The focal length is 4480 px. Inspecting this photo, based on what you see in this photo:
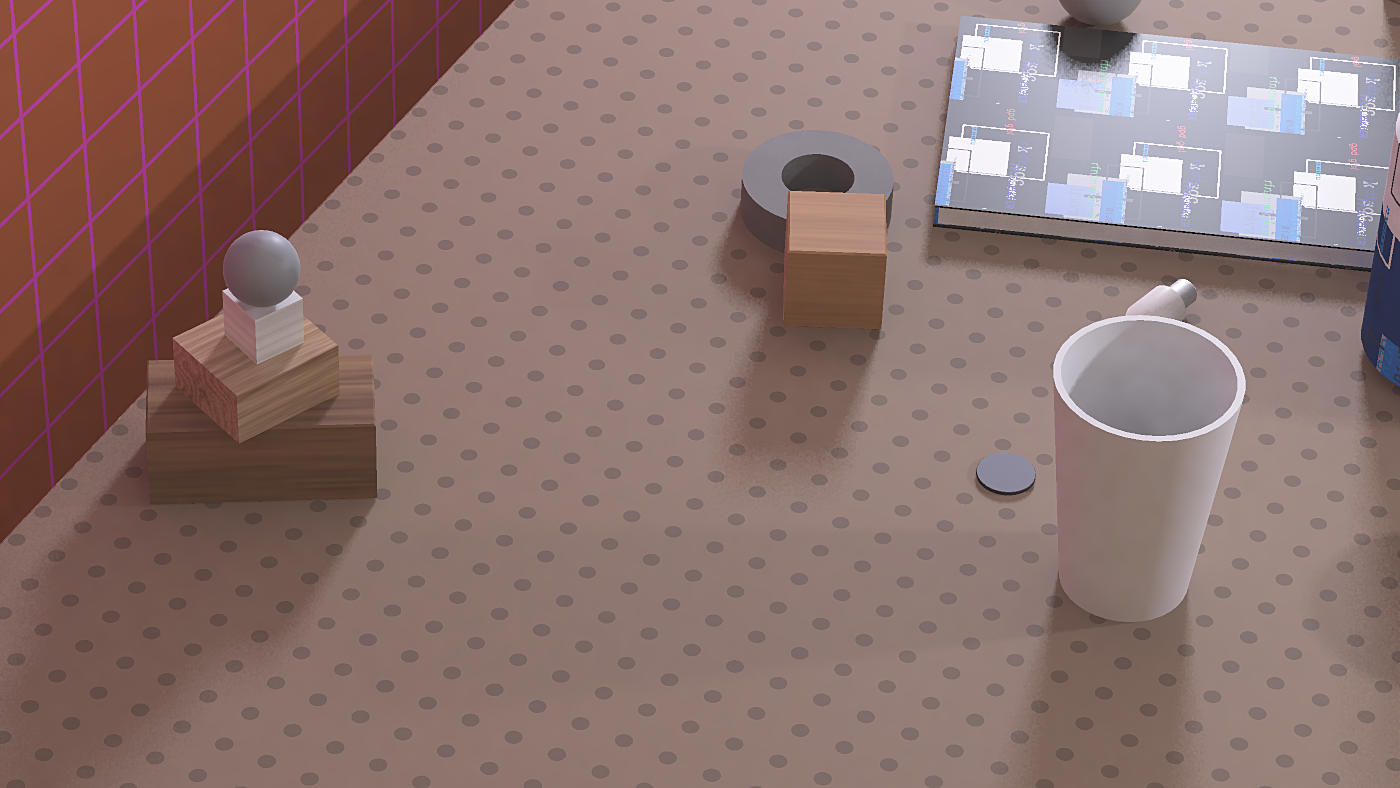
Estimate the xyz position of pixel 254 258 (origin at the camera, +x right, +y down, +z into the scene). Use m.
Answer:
(-0.174, -0.053, 1.749)

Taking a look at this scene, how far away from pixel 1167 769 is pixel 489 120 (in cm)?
48.0

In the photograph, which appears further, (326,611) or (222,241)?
(222,241)

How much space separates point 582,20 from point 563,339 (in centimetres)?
22.7

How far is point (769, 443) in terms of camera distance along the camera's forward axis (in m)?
1.85

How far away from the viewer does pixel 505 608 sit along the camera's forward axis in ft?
5.82

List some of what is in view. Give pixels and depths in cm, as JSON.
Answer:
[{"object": "block", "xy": [252, 385], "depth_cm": 176.9}, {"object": "ball", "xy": [261, 268], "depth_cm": 174.8}]

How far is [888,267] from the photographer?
194.0 centimetres

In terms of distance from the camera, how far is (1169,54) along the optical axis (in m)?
2.04

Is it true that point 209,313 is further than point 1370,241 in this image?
Yes

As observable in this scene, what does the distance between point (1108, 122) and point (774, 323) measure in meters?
0.20

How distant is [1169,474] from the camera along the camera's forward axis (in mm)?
1714

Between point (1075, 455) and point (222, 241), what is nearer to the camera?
point (1075, 455)

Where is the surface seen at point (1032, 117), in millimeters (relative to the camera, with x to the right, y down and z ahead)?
(149, -124, 2003)

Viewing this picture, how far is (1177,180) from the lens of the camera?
1.97 meters

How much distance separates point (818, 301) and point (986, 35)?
212 mm

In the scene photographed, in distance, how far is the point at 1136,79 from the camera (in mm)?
2027

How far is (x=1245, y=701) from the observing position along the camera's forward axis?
5.729 feet
